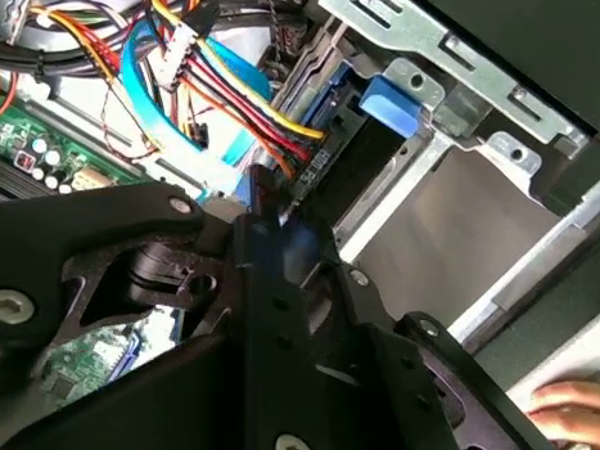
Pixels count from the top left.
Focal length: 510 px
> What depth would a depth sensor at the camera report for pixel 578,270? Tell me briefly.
Roughly 5.8in from the viewpoint.
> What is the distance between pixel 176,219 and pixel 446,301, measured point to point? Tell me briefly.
Around 5.7in.
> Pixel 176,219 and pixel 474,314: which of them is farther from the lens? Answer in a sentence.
Pixel 474,314 is deeper.
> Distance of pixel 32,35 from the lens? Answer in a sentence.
Pixel 32,35 sits about 10.4in away.
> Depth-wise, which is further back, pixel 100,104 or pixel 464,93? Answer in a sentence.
I'd go with pixel 100,104.
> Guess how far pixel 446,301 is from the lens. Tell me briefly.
8.5in.
